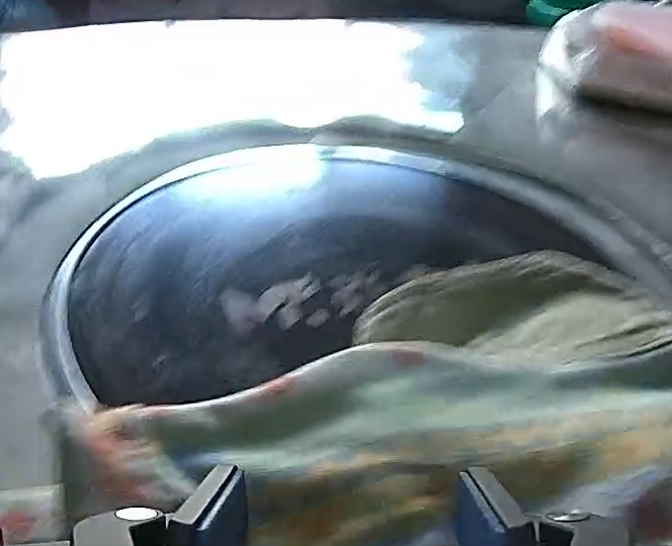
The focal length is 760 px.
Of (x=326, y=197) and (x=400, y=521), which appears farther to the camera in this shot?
(x=326, y=197)

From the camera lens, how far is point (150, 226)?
303 millimetres

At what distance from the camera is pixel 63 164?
339 millimetres

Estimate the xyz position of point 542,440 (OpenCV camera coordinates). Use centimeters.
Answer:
(5.4, 4.4, 18.9)

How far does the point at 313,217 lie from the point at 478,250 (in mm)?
72

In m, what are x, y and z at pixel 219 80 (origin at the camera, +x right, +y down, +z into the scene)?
(-0.071, -0.117, 0.442)

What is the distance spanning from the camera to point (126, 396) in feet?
0.733

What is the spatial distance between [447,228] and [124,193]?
143 millimetres

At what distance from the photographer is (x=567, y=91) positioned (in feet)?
1.653

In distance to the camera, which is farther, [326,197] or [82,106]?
[82,106]

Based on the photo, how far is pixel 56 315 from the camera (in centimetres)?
24.7

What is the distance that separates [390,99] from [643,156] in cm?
15.7

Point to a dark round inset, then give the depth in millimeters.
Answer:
[247,260], 292 millimeters

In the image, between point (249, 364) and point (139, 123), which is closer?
point (249, 364)

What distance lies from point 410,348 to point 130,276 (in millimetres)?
116

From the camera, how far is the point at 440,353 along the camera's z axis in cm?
21.5

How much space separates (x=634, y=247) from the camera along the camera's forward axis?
0.334 metres

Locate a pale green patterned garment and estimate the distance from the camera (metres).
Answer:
(448, 432), 0.189 metres

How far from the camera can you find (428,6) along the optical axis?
75.07 inches
